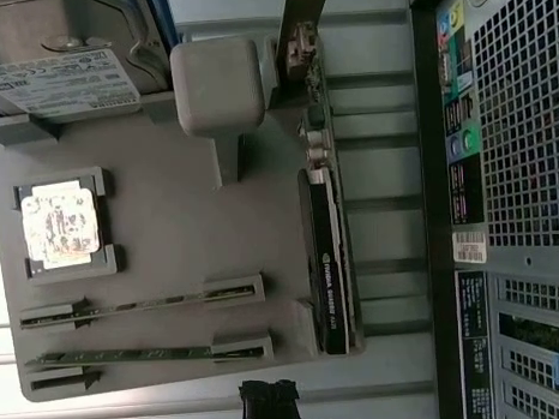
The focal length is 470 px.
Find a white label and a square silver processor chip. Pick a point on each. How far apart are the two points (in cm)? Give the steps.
White label: pixel (469, 244), depth ≈ 26.4 cm
Square silver processor chip: pixel (59, 210), depth ≈ 27.8 cm
Difference in the image plane ≈ 23.7 cm
Depth difference = 27.8 − 26.4 = 1.4 cm
Straight-line distance = √(difference in the image plane² + depth difference²) = √(23.7² + 1.4²) = 23.7 cm
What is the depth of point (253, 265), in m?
0.292
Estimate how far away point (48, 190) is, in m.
0.278
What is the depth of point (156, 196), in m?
0.290
